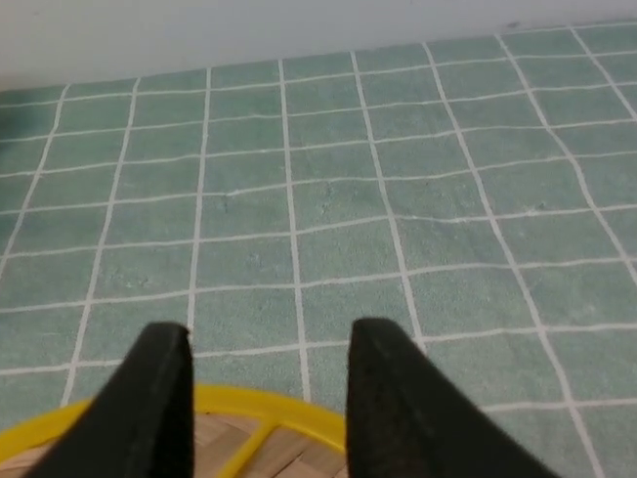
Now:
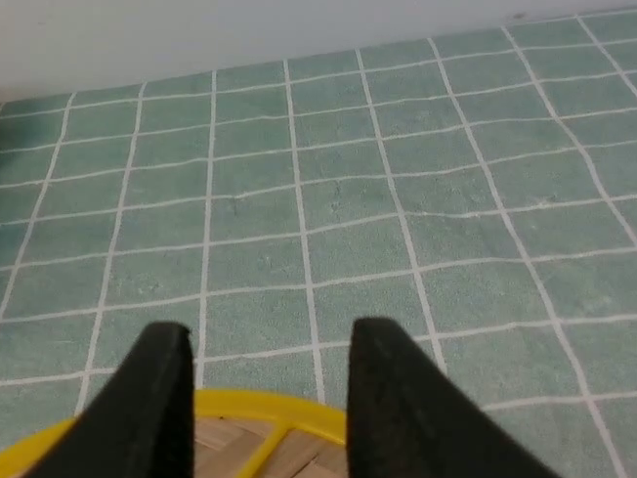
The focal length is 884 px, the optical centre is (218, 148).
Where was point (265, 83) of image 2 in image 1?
[259, 82]
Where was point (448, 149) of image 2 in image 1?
[440, 154]
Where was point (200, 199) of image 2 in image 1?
[192, 196]
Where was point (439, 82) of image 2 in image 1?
[432, 87]
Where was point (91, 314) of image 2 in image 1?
[79, 306]
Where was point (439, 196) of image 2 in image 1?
[429, 201]
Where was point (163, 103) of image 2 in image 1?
[157, 98]
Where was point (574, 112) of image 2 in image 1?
[565, 122]
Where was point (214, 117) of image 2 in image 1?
[207, 114]
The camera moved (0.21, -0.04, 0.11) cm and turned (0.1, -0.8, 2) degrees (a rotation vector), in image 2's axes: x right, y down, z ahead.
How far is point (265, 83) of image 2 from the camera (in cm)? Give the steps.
In image 1: (259, 82)
Lens distortion: small
Corrected for the turn = (259, 82) rotated by (-0.1, 0.8, -2) degrees = (269, 82)
Shift in x = 269 - 265 = 4 px, too small to triangulate
Depth ~ 53.4 cm
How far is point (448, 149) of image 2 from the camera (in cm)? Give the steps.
In image 1: (440, 154)
Lens distortion: small
Corrected for the turn = (440, 154) rotated by (-0.1, 0.8, -2) degrees = (453, 148)
Shift in x = 453 - 448 = 5 px, too small to triangulate
Depth ~ 43.6 cm
